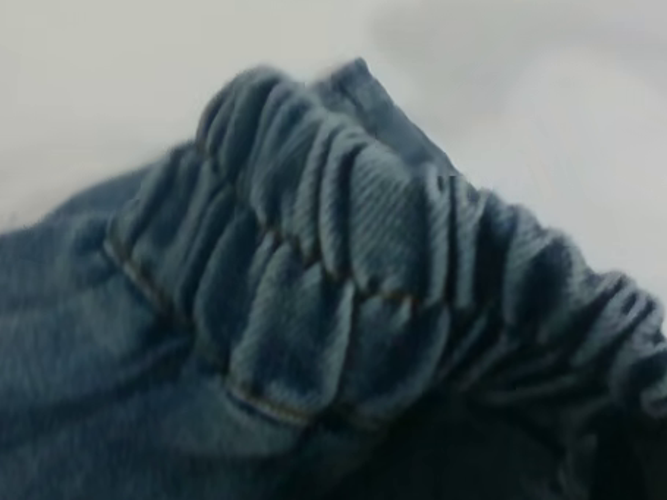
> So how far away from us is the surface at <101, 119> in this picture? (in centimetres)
31.0 centimetres
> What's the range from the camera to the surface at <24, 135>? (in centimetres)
30.0 centimetres
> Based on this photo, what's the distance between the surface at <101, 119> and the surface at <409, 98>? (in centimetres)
11.4 centimetres
